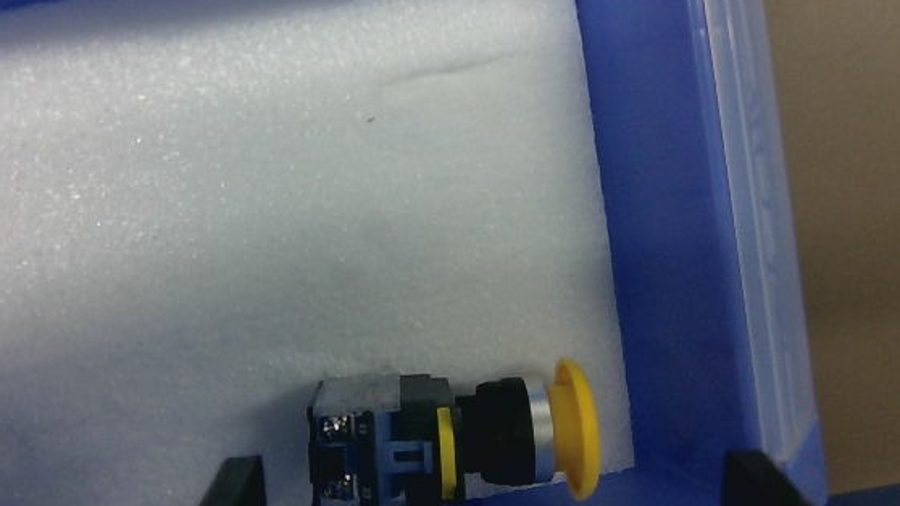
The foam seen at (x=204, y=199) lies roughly 11.7 centimeters from the fingertips.
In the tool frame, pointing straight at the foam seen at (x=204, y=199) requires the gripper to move up.
